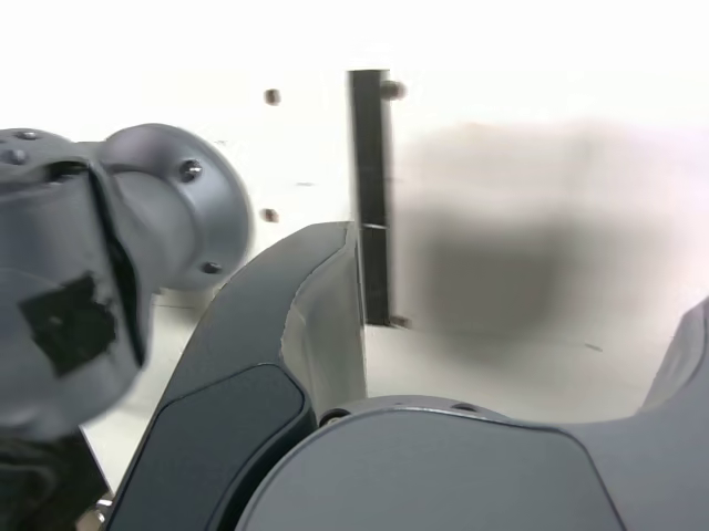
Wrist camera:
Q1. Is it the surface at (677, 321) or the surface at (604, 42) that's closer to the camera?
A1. The surface at (604, 42).

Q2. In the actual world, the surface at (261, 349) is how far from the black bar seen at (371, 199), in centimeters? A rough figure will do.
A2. 17 centimetres.

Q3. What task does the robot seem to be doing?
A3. Possibly reaching for the black bar, but it's unclear

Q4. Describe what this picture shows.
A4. Dark grey gripper fingers reach over a pale surface with a few small round holes or screws and a narrow black bar, with a grey mechanical part on the left.

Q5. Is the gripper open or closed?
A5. It looks open

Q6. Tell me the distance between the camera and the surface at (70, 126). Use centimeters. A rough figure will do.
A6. 26 centimetres.

